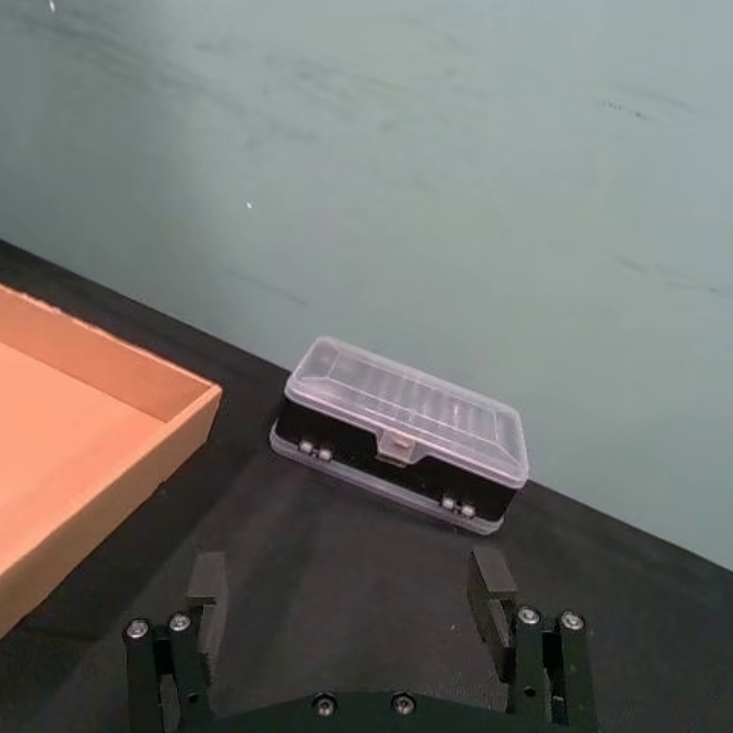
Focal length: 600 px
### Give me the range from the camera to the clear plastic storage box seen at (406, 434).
358 millimeters.

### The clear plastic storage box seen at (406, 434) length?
151 millimeters.

